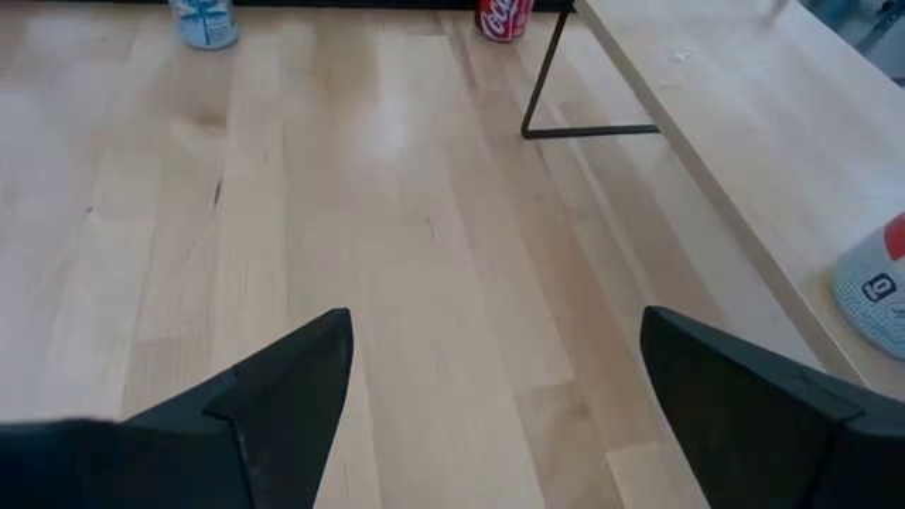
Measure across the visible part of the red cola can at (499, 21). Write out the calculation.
Actual size ≈ 5.8 cm
Edges: (475, 21), (526, 21)
Apparent size = 526 − 475 = 51 px
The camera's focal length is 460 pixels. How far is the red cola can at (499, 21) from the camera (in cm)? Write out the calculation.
Depth = focal length × actual size / apparent size = 460 × 5.8 / 51 = 52.3 cm
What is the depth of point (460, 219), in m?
0.381
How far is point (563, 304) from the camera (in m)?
0.346
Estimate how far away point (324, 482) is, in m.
0.257
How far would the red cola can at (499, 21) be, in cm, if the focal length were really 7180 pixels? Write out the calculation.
Depth = focal length × actual size / apparent size = 7180 × 5.8 / 51 = 816.5 cm
